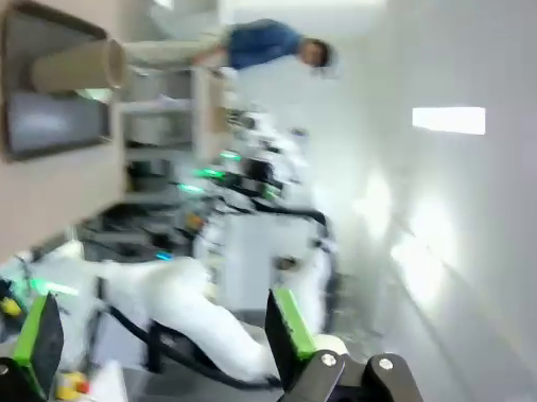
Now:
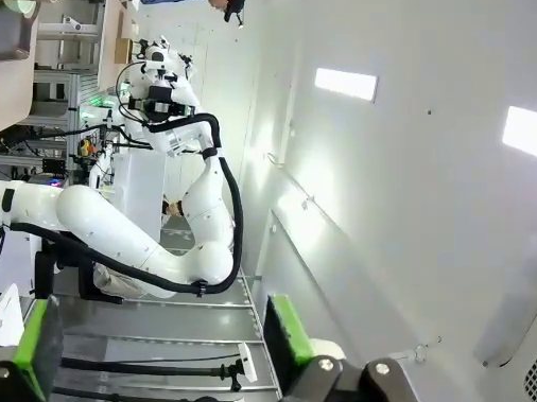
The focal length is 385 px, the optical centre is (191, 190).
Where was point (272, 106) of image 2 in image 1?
[379, 154]
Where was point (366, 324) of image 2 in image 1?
[487, 375]
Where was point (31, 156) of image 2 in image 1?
[136, 232]
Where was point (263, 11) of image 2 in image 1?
[359, 56]
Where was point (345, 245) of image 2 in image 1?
[463, 293]
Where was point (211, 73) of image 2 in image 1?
[314, 130]
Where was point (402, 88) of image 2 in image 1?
[501, 117]
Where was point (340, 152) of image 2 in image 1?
[450, 195]
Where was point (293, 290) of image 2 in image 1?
[414, 345]
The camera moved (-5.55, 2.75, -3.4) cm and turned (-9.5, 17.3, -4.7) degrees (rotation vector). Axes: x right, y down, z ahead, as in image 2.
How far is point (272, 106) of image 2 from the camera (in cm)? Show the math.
Match in image 1: (379, 154)
Lens distortion: too large to triangulate
Depth ≈ 525.2 cm
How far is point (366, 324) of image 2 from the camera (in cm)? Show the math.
Match in image 1: (487, 375)
Lens distortion: too large to triangulate
Depth ≈ 243.3 cm
